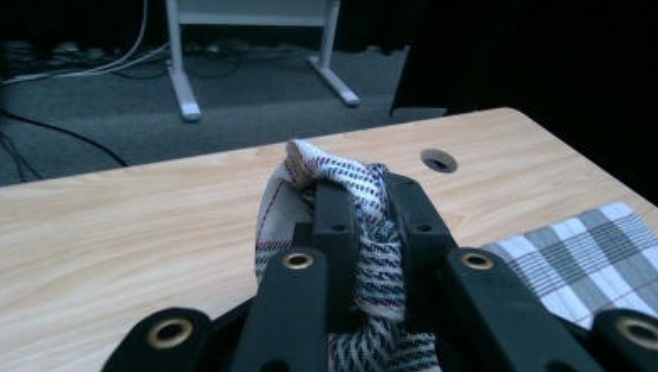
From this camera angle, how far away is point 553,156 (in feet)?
1.756

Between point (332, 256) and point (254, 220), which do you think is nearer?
point (332, 256)

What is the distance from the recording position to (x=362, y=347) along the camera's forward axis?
8.5cm

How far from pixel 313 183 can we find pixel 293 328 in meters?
0.067

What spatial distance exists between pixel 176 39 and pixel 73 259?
1.489 meters

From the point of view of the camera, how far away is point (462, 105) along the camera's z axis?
149.7 centimetres

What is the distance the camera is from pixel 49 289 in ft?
0.869

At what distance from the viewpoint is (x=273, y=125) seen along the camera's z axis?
152.0 cm

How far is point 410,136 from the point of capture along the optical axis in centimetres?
50.2

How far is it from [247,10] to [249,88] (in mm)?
340

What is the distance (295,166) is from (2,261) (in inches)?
11.25

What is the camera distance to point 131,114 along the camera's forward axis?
4.647 ft

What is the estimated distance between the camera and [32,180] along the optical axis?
1098 mm

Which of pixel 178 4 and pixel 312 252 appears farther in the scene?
pixel 178 4

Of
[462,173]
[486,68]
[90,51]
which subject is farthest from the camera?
[90,51]

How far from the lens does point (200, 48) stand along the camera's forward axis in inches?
74.17

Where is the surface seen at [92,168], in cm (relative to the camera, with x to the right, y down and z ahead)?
(-76.0, -5.7, 117.4)

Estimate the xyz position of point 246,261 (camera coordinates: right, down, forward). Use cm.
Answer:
(-7.0, 6.4, 31.2)

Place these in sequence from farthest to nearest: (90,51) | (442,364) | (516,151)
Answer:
(90,51)
(516,151)
(442,364)

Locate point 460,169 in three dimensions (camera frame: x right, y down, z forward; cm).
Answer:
(16.8, -2.0, 46.6)

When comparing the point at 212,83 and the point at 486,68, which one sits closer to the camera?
the point at 486,68

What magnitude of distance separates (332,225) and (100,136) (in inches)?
57.92

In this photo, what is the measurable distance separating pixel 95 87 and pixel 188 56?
482 mm
